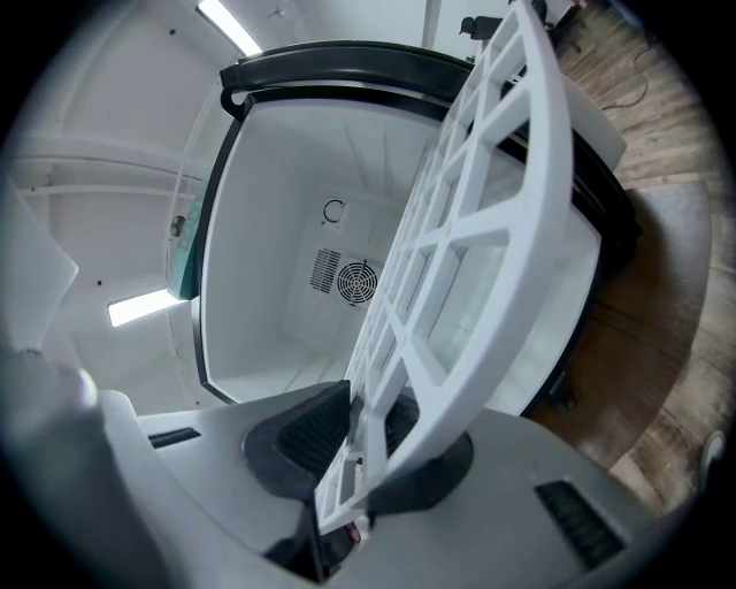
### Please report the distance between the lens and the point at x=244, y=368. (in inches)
The depth is 9.6 inches.

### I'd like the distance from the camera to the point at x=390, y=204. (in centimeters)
I'd say 30.5 centimeters.

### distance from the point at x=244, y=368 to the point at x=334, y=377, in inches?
6.3 inches or so.

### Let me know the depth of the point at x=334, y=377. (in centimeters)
It's 30.9 centimeters away.

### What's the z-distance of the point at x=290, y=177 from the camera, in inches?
Looks like 8.8 inches.

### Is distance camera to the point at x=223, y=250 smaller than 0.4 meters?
Yep

